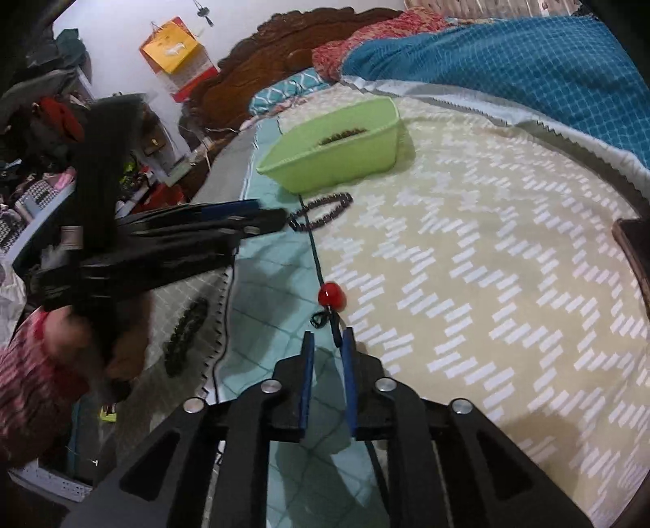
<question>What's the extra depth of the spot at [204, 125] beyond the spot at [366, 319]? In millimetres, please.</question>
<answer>1148 millimeters</answer>
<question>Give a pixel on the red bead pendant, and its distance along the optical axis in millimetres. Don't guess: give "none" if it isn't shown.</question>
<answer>[332, 295], 143 millimeters</answer>
